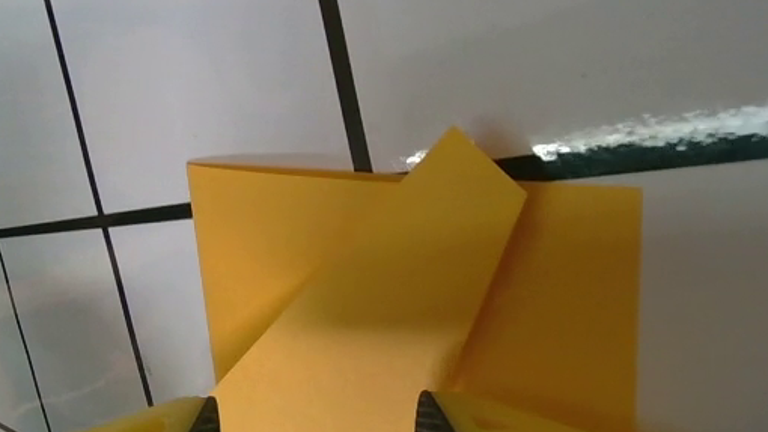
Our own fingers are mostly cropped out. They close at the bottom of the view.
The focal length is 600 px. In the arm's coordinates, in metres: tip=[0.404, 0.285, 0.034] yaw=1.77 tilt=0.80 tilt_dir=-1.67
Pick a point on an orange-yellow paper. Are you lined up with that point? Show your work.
Orange-yellow paper: at (316, 401)
Spot straight below the gripper: (371, 391)
Offset right in the picture ~ -0.013 m
Offset up in the picture ~ -0.007 m
Picture right, in the arm's axes = (cos(yaw), sin(yaw)) = (cos(1.77), sin(1.77)) = (-0.198, 0.980)
Picture up, in the arm's axes = (-sin(yaw), cos(yaw)) = (-0.980, -0.198)
Move = offset right * picture right + offset up * picture up = -0.013 * (-0.198, 0.980) + (-0.007) * (-0.980, -0.198) = (0.009, -0.011) m
Goal = tip + move = (0.404, 0.285) + (0.009, -0.011) = (0.413, 0.274) m
Distance to move = sqrt(0.009**2 + (-0.011)**2) = 0.014 m
Lined up (within 0.02 m)? 0.014 < 0.02, so yes
